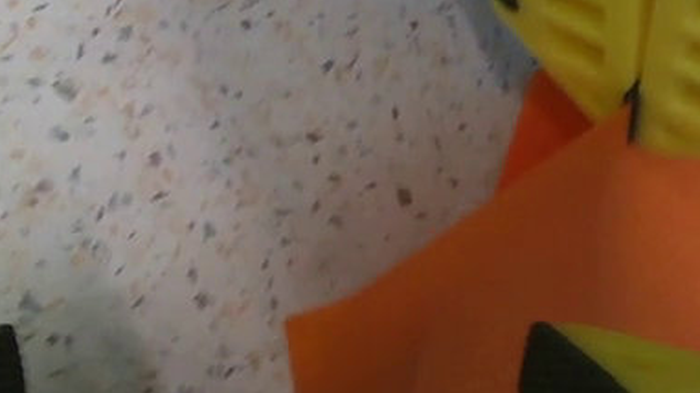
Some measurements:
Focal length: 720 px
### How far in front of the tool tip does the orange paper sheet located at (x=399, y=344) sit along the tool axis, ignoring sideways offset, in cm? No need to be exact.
3

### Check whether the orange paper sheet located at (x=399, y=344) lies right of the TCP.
yep

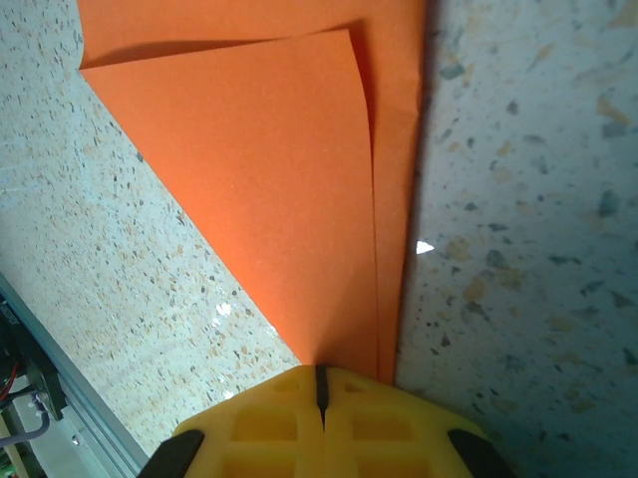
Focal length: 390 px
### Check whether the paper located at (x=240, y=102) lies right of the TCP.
nope

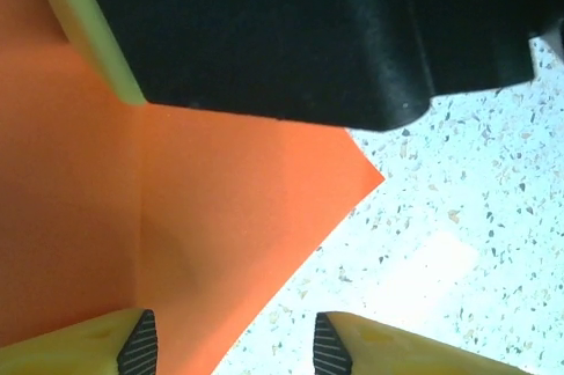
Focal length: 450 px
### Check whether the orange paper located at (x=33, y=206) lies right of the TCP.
nope

